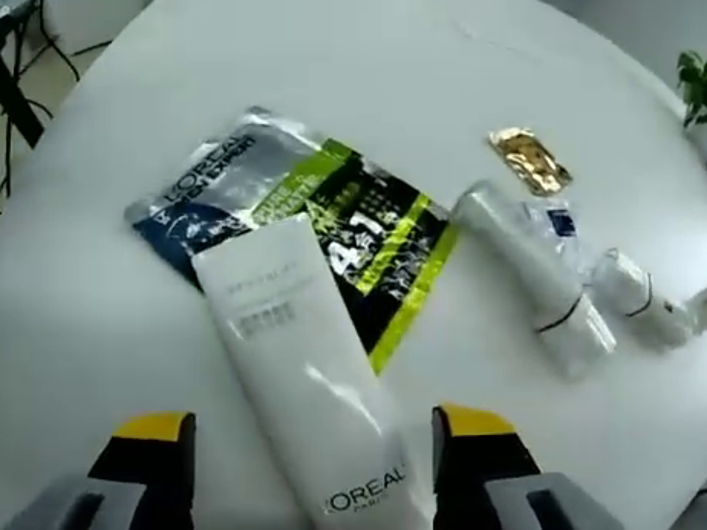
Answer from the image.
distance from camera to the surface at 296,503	110 mm
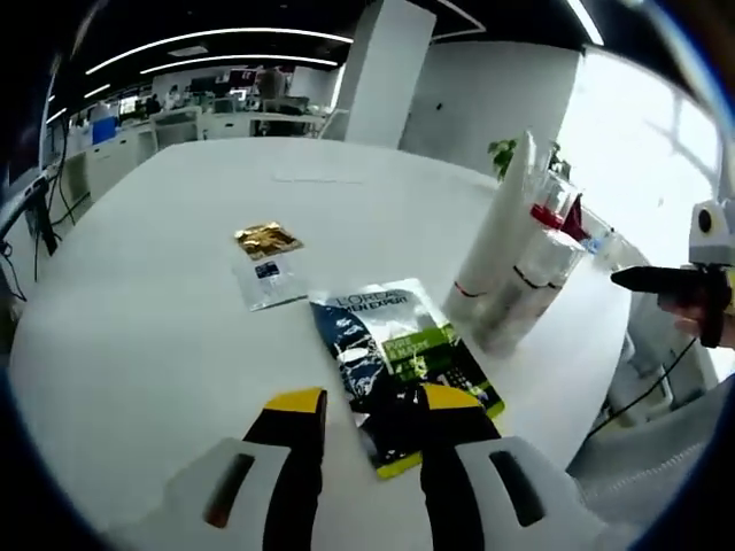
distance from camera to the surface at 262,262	233 mm
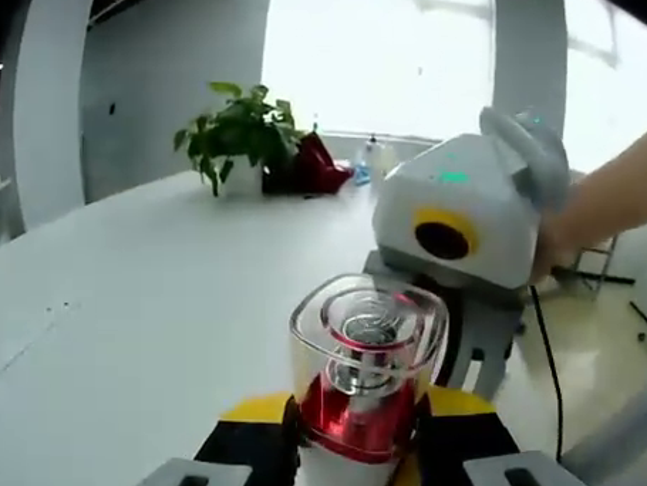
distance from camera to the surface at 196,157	831 mm
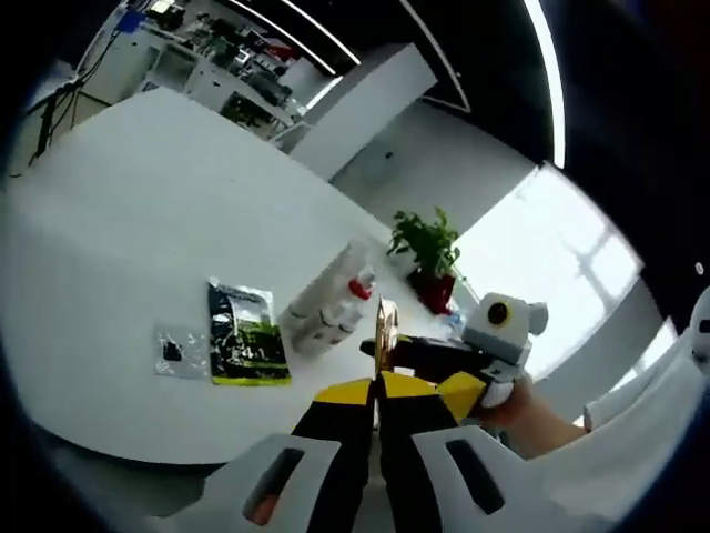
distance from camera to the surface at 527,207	2055 mm
